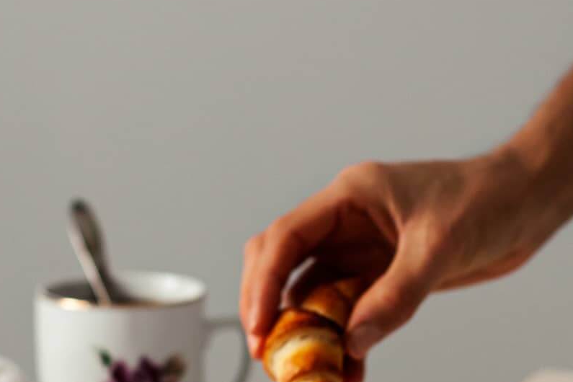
Give me the range from the camera to the white ceramic mug. Tell me briefly.
Estimated at 1069 millimeters.
How far is the white ceramic mug at (132, 359) from the metal spoon at (92, 254)? Answer in a sentence.
I get 100 millimeters.
